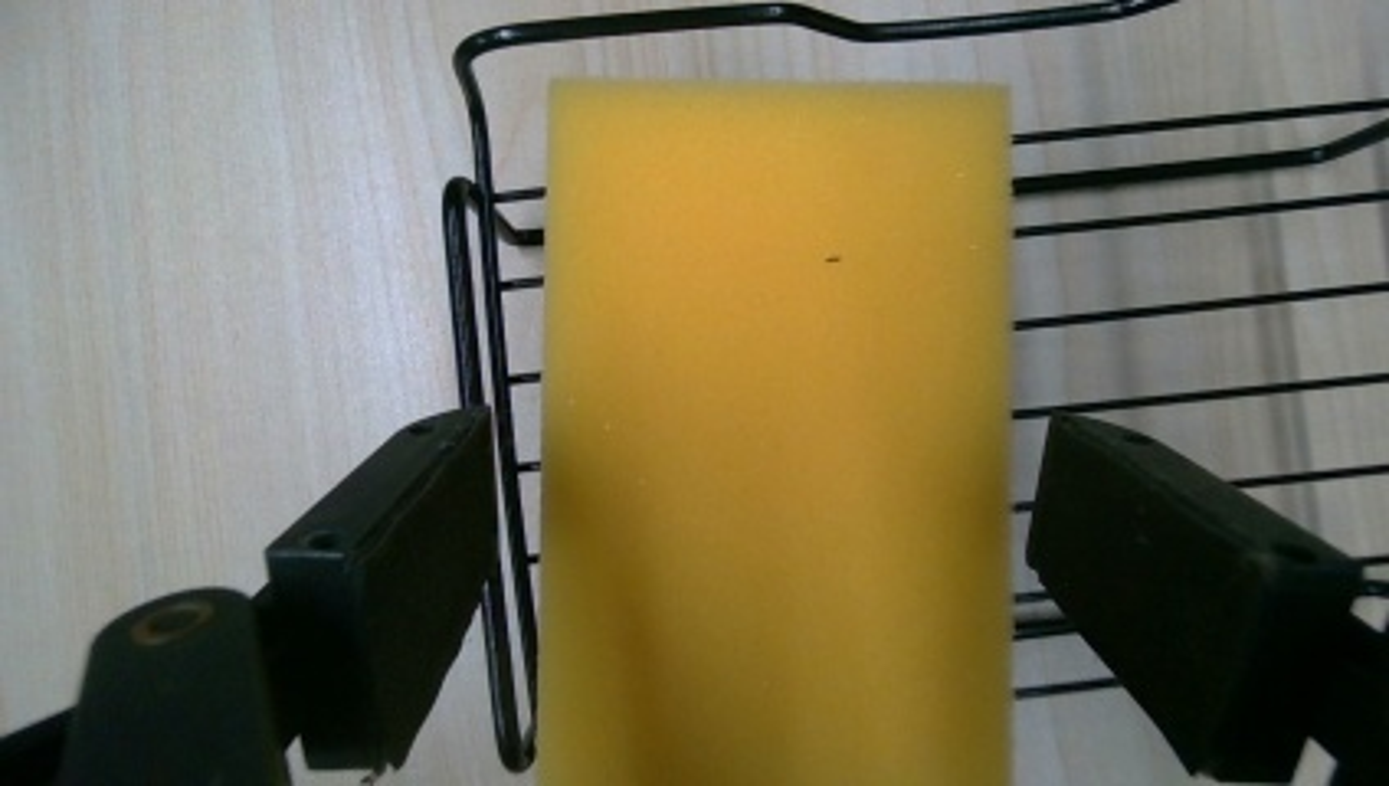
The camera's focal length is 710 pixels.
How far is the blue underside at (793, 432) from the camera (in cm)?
10.5
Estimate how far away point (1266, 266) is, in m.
0.174
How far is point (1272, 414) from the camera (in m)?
0.174
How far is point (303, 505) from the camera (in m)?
0.173
